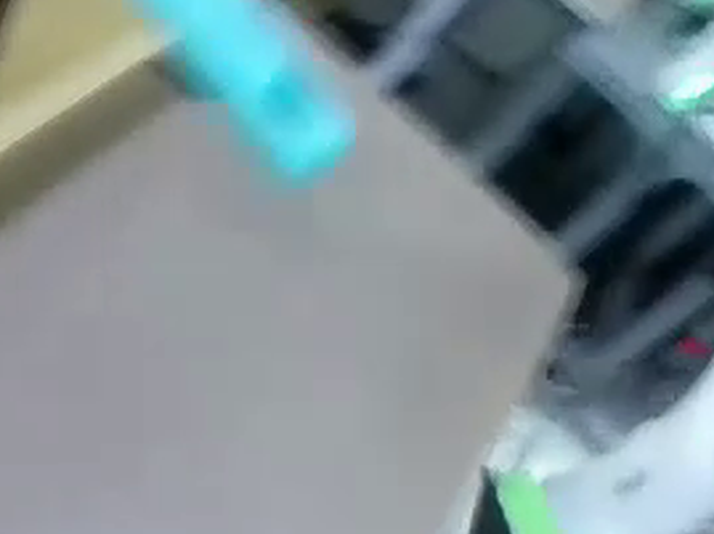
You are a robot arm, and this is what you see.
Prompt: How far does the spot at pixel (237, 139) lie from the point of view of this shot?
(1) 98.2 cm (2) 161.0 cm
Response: 1

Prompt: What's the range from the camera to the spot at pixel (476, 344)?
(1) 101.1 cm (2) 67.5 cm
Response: 1

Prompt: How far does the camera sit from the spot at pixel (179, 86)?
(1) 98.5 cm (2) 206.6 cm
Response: 1

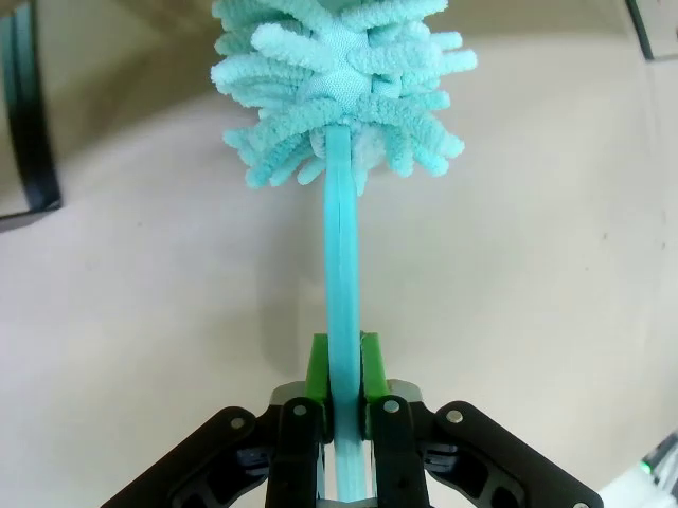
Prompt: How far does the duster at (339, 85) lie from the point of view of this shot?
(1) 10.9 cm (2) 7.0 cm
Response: 1

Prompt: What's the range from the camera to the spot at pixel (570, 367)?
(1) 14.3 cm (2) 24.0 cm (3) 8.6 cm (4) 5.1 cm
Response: 2

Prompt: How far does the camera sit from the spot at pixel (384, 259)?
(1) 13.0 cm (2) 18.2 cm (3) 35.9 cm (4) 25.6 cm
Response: 2

